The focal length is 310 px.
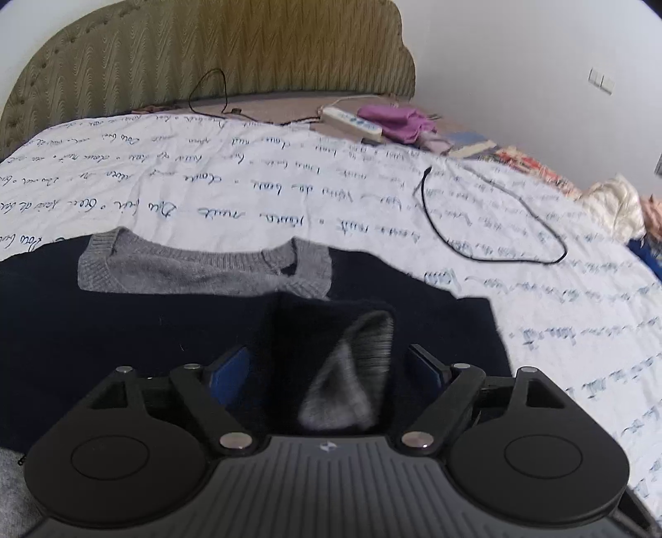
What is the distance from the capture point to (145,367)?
140 millimetres

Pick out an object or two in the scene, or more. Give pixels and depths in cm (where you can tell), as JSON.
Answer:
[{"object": "padded olive headboard", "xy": [207, 50], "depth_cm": 67.4}, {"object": "wide bed", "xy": [289, 199], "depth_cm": 32.3}, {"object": "small knitted sweater", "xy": [145, 323], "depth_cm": 15.8}, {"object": "purple cloth", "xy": [393, 120], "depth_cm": 79.3}, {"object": "thin black cable", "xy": [490, 260]}, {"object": "white power strip", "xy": [351, 122], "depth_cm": 72.5}]

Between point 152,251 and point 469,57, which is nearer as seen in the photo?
point 152,251

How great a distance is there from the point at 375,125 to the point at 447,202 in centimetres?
46.4

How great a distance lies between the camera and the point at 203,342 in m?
0.161

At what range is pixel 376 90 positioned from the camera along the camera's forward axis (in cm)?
142.8

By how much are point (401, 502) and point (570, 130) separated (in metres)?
2.085

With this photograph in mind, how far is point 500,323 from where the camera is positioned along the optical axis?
0.243m

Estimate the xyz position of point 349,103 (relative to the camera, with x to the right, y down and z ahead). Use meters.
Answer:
(0.092, -0.688, 1.109)

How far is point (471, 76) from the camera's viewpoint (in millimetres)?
1481

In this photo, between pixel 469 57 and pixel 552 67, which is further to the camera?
pixel 469 57

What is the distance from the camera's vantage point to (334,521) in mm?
38

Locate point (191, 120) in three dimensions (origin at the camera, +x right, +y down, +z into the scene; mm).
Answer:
(-228, -260, 441)

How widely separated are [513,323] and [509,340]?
26mm

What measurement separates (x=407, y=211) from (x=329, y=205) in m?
0.100

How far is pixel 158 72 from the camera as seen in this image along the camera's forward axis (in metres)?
0.610

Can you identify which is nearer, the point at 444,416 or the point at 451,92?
the point at 444,416

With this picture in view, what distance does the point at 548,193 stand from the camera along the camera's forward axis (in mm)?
526
